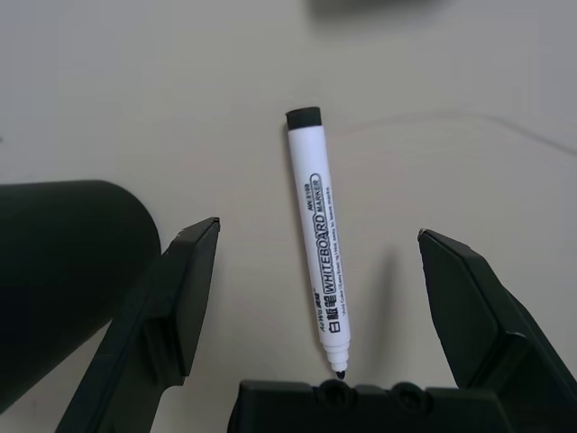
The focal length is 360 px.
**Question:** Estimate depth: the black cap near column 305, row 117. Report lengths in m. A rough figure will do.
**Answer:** About 0.14 metres

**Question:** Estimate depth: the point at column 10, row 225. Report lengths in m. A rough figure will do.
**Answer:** About 0.10 metres

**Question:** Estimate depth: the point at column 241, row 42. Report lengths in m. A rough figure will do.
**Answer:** About 0.15 metres

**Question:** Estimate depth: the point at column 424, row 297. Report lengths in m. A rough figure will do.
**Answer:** About 0.16 metres

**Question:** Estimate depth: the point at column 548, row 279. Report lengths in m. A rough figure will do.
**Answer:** About 0.15 metres

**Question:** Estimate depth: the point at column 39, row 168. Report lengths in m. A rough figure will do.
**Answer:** About 0.18 metres

